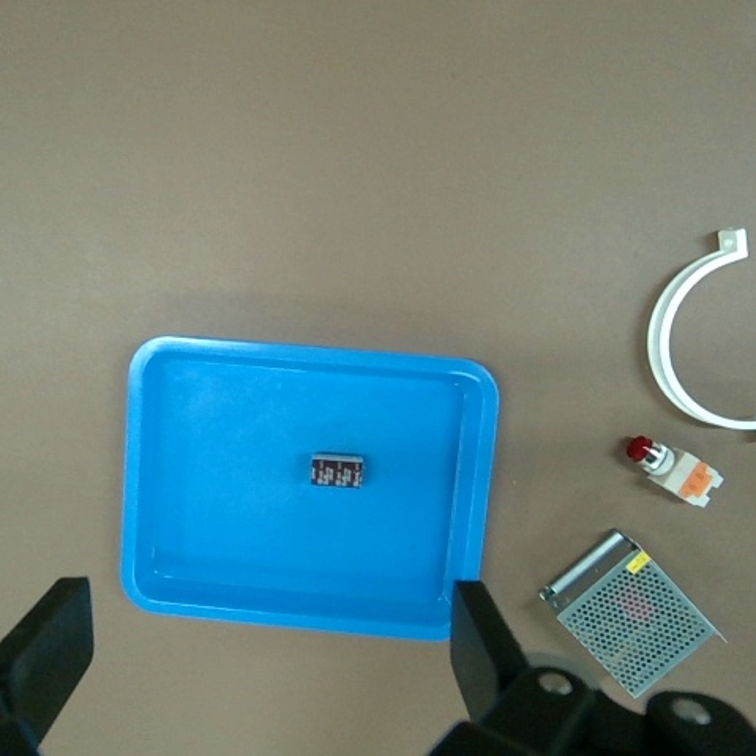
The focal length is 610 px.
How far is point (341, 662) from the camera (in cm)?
60.7
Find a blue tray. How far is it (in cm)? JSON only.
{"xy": [232, 535], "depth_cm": 59.7}
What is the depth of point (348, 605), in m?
0.59
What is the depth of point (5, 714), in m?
0.09
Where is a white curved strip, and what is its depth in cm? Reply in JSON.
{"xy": [731, 251], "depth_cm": 53.1}
